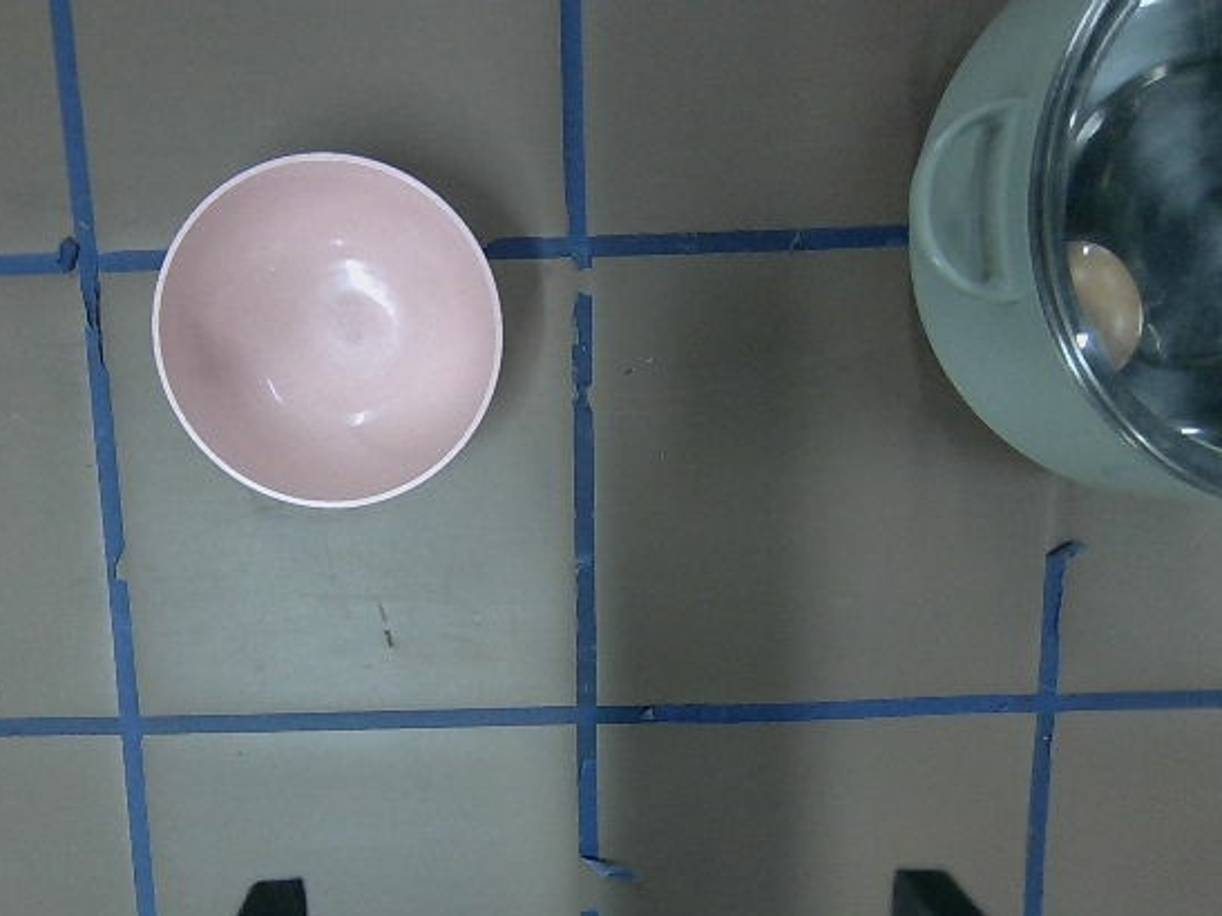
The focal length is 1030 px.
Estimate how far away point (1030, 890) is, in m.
0.554
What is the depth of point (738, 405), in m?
0.509
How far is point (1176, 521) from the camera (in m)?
0.517
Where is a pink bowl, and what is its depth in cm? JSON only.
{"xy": [325, 296], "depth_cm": 49.5}
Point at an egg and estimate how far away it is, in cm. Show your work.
Position in the image: (1104, 289)
Endpoints: (1090, 242), (1129, 358)
Size in pixels = sqrt((1129 - 1090)**2 + (358 - 242)**2) = 122 px
Actual size ~ 5.1 cm
Depth = focal length * actual size / size in pixels = 1030 * 5.1 / 122 = 43.1 cm
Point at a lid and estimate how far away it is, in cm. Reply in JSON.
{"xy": [1129, 135], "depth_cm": 44.3}
